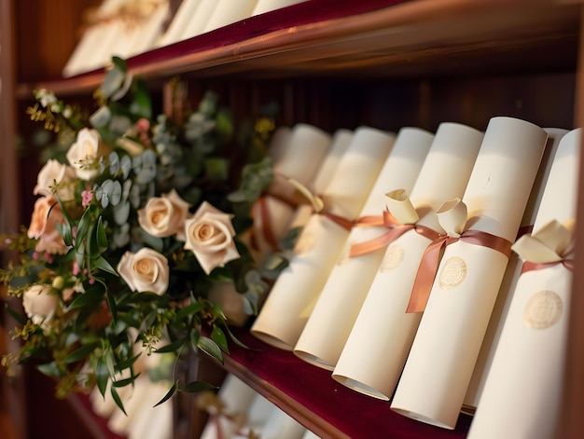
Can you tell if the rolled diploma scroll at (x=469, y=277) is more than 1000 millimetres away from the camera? no
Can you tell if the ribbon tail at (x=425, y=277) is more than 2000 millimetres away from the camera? no
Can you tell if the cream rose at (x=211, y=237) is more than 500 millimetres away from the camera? yes
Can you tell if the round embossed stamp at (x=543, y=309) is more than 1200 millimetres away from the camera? no
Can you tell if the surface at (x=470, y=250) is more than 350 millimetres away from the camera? yes
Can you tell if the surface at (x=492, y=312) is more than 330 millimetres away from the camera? yes
